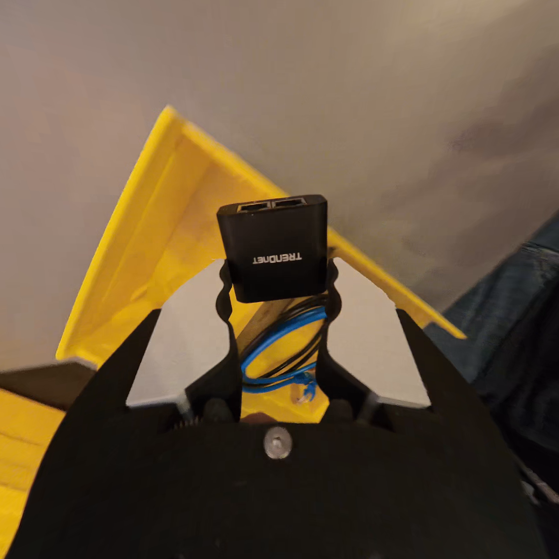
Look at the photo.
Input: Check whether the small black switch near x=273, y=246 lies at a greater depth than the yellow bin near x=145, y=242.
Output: no
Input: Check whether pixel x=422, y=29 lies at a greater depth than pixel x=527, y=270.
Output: no
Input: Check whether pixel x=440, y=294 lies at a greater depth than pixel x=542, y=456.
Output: no
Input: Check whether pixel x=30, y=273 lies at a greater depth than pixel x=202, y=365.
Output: yes
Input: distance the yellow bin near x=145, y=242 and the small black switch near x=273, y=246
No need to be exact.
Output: around 15 centimeters
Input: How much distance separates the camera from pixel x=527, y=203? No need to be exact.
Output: around 26 centimeters
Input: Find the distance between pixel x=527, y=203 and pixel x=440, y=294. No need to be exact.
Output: around 13 centimeters
